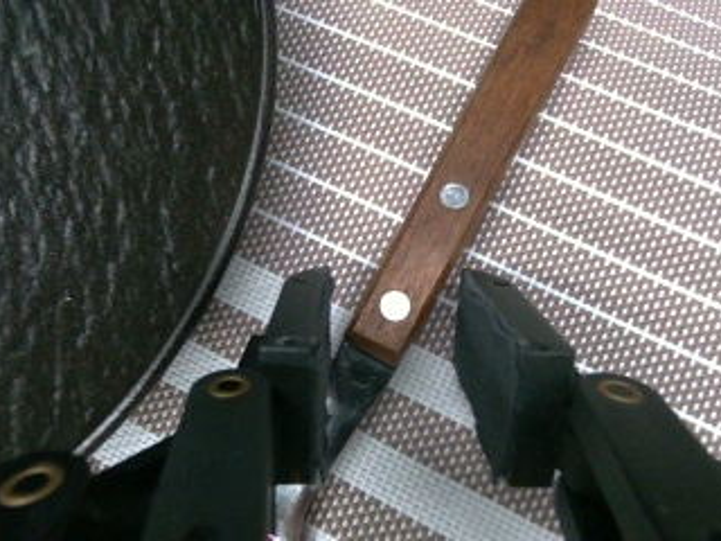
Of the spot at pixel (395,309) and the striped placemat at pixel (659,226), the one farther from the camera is the striped placemat at pixel (659,226).
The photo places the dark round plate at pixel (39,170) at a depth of 115mm.
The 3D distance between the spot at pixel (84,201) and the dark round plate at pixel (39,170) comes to 17mm.
